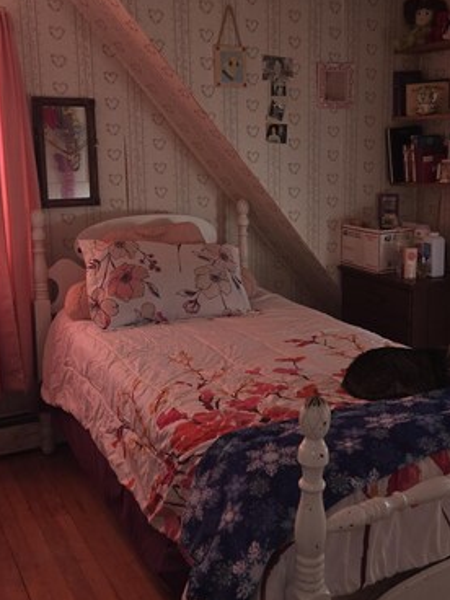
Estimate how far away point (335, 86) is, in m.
3.82
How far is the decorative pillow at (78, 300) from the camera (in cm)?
318.4
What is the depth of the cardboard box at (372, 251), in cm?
383.2
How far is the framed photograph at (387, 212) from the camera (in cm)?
412.1
